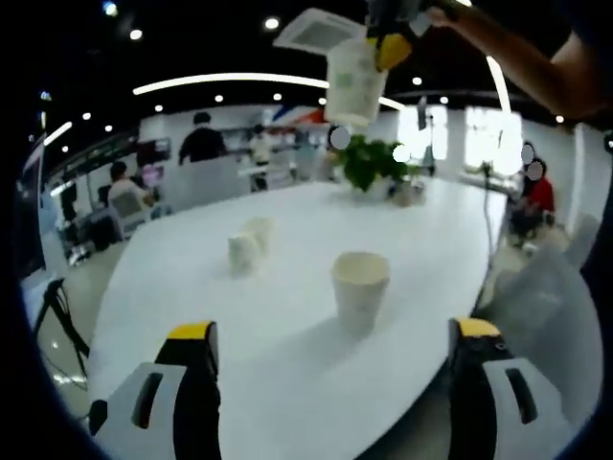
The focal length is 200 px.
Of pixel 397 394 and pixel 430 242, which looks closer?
pixel 397 394

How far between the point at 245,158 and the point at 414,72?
4.545 meters

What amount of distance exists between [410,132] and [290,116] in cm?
342.8

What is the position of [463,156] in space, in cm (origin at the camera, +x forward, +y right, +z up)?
(408.7, 346.2, 201.3)

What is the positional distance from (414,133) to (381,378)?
607.5cm

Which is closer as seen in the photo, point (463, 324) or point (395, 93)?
point (463, 324)

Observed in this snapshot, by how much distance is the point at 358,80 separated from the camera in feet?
0.494

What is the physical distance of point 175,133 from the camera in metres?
3.354

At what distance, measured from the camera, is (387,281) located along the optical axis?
22.6cm

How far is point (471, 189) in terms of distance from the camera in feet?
4.471

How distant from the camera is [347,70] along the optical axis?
150 mm

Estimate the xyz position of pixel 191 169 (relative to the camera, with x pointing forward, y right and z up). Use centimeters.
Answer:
(92.1, -76.8, 37.5)

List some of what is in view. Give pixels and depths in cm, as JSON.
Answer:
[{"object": "white table", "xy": [192, 287], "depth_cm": 34.1}, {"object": "potted plant", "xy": [372, 166], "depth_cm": 79.1}, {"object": "held cup", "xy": [353, 81], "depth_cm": 15.2}, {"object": "upright paper cup", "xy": [360, 288], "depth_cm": 21.6}]

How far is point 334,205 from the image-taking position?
84.9 centimetres

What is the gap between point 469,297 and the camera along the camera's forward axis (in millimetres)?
295

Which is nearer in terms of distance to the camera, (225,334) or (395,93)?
(225,334)

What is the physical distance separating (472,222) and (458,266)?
391 mm

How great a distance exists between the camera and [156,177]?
2045mm
